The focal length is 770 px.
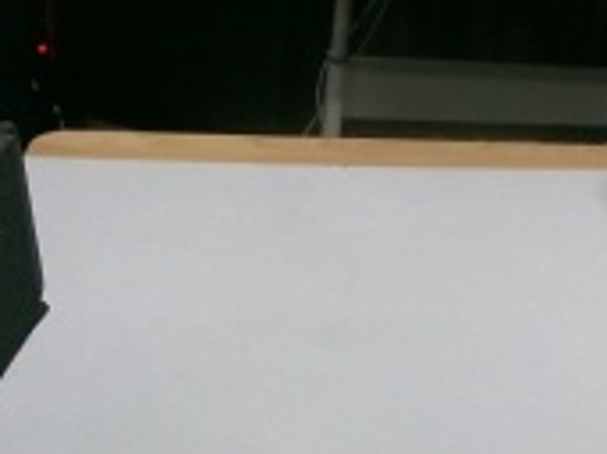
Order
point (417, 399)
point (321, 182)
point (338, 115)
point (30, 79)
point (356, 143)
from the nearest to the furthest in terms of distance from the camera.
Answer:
1. point (417, 399)
2. point (321, 182)
3. point (356, 143)
4. point (30, 79)
5. point (338, 115)

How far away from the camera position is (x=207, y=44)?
1.96 m

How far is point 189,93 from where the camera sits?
2008 millimetres

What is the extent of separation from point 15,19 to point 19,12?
0.01 meters

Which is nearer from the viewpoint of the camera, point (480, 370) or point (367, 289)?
point (480, 370)

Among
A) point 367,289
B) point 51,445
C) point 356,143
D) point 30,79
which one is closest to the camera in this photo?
point 51,445

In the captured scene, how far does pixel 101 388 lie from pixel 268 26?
5.704ft

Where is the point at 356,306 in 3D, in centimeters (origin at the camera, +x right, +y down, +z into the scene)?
(2.5, 3.6, 35.1)

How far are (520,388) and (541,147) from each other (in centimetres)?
32.6

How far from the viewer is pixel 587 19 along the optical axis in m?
1.99

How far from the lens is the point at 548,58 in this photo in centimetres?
203.5

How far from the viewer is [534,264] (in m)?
0.40

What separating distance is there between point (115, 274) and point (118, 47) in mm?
1735

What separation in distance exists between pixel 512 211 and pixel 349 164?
0.12m

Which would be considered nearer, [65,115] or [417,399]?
[417,399]

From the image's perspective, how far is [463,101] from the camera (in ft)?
6.06

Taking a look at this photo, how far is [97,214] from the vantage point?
42.0 centimetres

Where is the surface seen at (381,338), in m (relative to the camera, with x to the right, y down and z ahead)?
(0.034, 0.047, 0.329)

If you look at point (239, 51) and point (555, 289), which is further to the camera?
point (239, 51)

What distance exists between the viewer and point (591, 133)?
6.133 ft

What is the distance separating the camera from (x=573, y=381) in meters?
0.31

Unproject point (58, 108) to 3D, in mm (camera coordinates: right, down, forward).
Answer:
(-628, -308, 2008)

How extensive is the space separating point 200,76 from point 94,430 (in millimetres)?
1791
